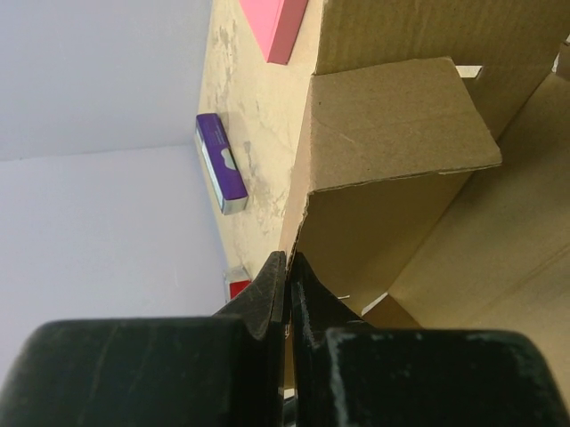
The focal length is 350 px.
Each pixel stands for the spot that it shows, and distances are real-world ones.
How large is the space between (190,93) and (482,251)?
2.314ft

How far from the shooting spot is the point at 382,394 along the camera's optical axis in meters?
0.030

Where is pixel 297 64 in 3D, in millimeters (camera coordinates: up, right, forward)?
(153, 6, 346)

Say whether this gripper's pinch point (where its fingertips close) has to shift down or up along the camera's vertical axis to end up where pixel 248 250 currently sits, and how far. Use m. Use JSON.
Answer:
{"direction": "down", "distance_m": 0.039}

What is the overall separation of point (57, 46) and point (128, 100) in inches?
6.53

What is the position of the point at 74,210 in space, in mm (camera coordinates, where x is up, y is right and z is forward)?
(19, -487, 777)

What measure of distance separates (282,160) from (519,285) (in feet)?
0.969

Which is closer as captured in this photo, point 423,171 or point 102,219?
point 423,171

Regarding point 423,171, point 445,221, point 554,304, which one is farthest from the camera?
point 445,221

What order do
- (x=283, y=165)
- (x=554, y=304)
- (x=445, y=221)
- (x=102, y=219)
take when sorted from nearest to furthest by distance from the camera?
(x=554, y=304) → (x=445, y=221) → (x=283, y=165) → (x=102, y=219)

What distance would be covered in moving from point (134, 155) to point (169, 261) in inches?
11.41

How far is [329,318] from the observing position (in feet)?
0.263

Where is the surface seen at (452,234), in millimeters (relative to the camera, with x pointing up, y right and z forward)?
(-9, 92, 199)

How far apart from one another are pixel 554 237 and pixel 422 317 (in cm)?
10.2

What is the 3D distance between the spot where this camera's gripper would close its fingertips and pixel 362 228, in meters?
0.047

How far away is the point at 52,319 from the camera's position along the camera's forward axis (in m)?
0.689

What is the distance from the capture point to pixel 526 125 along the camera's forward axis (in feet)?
0.501

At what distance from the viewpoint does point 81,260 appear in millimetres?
745

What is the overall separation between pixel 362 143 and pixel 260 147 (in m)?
0.398

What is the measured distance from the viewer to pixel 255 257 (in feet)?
1.981

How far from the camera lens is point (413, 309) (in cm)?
24.1

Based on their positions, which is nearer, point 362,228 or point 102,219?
point 362,228

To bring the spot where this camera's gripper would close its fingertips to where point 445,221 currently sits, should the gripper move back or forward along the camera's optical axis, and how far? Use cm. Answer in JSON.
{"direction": "forward", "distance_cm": 5.0}

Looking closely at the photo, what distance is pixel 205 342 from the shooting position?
0.107 ft

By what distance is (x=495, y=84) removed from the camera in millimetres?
133

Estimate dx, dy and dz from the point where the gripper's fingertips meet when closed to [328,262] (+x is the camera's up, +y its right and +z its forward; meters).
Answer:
(-0.006, 0.021, 0.041)

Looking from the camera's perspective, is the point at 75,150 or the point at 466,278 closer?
the point at 466,278
